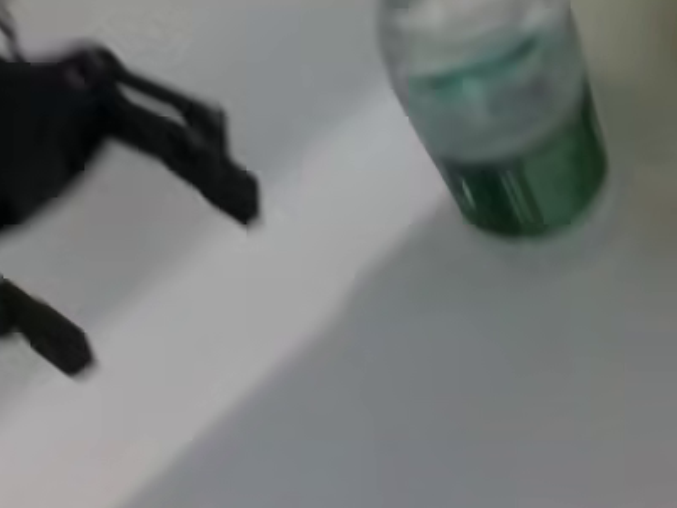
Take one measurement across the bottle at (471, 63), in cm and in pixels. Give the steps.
Physical size ≈ 5.9 cm
Edge pixels: (392, 81), (579, 39)
Size in the image = √((579 - 392)² + (81 - 39)²) = 192 px
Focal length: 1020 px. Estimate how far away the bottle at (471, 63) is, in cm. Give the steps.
Depth = focal length · physical size / size in the image = 1020 · 5.9 / 192 = 31.3 cm
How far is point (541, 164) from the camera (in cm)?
32.7
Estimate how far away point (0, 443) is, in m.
0.431
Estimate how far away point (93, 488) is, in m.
0.406
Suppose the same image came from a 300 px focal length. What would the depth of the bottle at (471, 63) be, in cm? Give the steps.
Depth = focal length · physical size / size in the image = 300 · 5.9 / 192 = 9.2 cm
